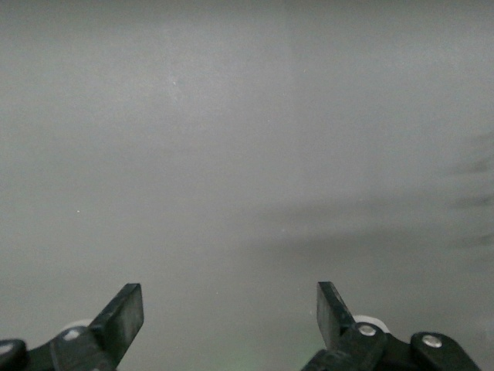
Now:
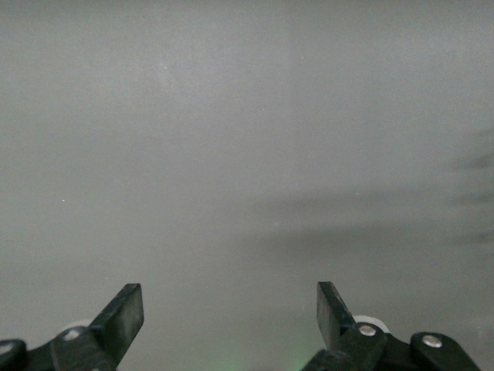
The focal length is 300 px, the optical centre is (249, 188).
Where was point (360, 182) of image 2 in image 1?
[363, 188]
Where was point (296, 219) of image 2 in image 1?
[301, 225]
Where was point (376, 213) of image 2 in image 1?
[379, 218]
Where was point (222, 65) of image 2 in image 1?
[228, 79]
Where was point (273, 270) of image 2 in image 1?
[281, 274]
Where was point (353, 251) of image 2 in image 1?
[358, 255]
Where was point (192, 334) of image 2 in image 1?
[203, 339]
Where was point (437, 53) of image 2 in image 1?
[433, 63]
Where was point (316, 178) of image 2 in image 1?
[320, 184]
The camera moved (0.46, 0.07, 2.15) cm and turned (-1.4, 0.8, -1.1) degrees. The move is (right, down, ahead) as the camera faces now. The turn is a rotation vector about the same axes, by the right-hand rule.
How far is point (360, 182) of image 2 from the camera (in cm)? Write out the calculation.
Match in image 1: (363, 188)
Lens distortion: small
With the camera's turn undone = (363, 188) rotated by (1.4, -0.8, 1.1) degrees = (358, 183)
Shift in x = 358 - 360 = -2 px, too small to triangulate
Depth: about 53.8 cm
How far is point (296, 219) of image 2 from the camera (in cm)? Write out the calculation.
Match in image 1: (301, 225)
Lens distortion: small
With the camera's turn undone = (301, 225) rotated by (1.4, -0.8, 1.1) degrees = (296, 218)
Shift in y = 218 - 219 = -1 px, too small to triangulate
Depth: about 55.2 cm
